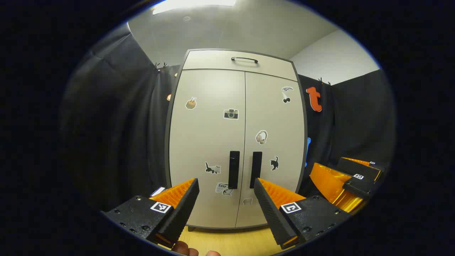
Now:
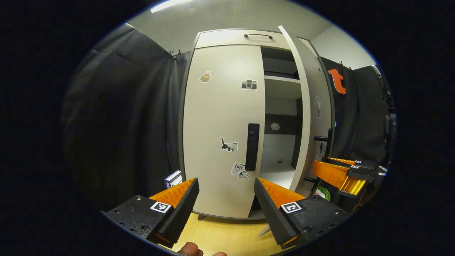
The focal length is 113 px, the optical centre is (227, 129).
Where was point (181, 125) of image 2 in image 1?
[167, 149]
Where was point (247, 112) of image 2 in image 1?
[228, 140]
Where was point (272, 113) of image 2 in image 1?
hidden
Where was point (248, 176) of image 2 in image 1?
[231, 193]
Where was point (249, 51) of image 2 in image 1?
[234, 78]
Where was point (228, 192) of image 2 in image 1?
[214, 207]
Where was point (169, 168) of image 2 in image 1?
[151, 184]
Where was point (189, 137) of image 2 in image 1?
[176, 160]
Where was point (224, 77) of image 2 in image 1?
[209, 105]
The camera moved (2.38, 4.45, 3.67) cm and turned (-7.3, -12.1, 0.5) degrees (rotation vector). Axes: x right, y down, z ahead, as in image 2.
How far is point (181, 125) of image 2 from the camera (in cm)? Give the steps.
Match in image 1: (167, 149)
Lens distortion: too large to triangulate
Depth by eye ≈ 34.1 cm
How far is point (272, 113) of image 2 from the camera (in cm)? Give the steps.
Match in image 1: hidden, so can't triangulate
Depth by eye ≈ 56.8 cm
